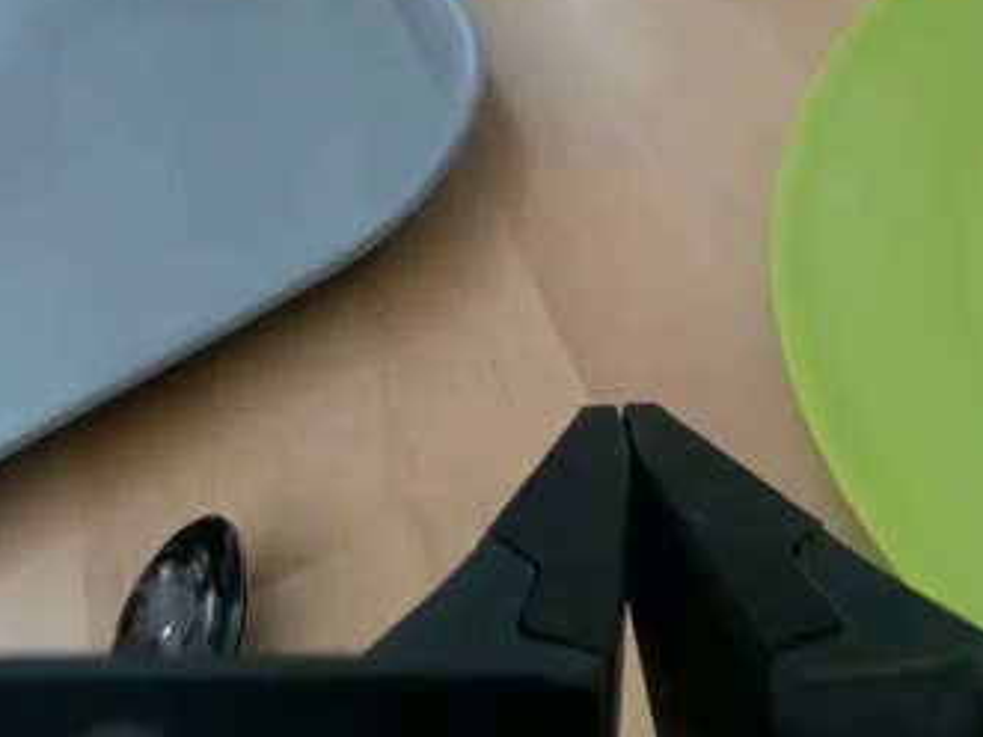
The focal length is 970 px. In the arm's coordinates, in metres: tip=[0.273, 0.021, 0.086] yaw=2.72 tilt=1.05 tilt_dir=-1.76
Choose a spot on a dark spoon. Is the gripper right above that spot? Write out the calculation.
Dark spoon: pixel (182, 616)
Spot straight below the gripper: (793, 667)
Offset right in the image ≈ -0.132 m
Offset up in the image ≈ 0.019 m
Image right, in the arm's axes = (cos(yaw), sin(yaw)) = (cos(2.72), sin(2.72)) = (-0.912, 0.409)
Image up, in the arm's axes = (-sin(yaw), cos(yaw)) = (-0.409, -0.912)
Move = offset right · image right + offset up · image up = -0.132 · (-0.912, 0.409) + 0.019 · (-0.409, -0.912) = (0.113, -0.071) m
New position = tip + move = (0.273, 0.021) + (0.113, -0.071) = (0.386, -0.050) m
Length of the move = √(0.113² + (-0.071)²) = 0.133 m
Lined up (within 0.02 m)? 0.133 ≥ 0.02, so no
